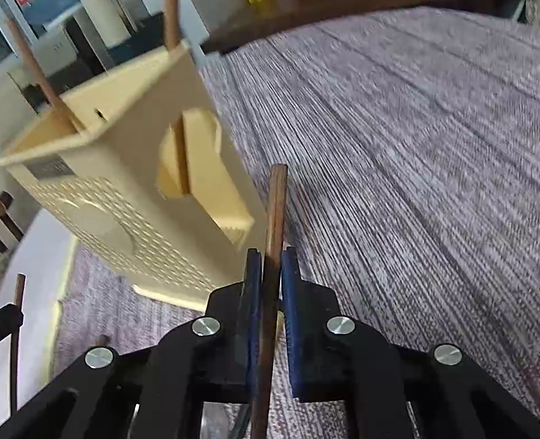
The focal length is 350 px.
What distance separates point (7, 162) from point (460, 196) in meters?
0.287

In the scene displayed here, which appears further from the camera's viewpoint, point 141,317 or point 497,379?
point 141,317

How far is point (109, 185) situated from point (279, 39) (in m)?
0.512

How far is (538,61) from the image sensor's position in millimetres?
248

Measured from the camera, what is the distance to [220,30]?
0.812m

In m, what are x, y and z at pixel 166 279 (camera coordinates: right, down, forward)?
(-0.066, 0.040, 0.216)

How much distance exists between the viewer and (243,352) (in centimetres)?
7.8

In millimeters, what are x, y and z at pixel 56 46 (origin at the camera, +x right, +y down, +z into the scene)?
(-529, -403, 655)

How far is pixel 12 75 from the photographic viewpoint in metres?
0.773

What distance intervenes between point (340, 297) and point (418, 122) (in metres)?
0.168

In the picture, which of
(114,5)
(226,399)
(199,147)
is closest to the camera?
(226,399)

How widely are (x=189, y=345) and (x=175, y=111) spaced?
0.320ft

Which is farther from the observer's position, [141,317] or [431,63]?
[431,63]

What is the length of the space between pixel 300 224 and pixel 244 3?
0.972 metres

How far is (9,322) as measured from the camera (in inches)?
7.42

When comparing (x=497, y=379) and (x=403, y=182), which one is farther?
(x=403, y=182)

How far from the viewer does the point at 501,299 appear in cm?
15.5

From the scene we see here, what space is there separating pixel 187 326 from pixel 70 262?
1.088ft

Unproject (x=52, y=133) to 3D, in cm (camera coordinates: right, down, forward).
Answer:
(-15.3, -5.6, 20.5)

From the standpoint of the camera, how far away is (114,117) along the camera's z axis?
0.108 metres

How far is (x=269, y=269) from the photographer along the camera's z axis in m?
0.126

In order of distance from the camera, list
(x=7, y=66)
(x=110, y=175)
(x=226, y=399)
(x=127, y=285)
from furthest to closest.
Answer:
(x=7, y=66), (x=127, y=285), (x=110, y=175), (x=226, y=399)

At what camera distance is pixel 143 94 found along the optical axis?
0.118 meters
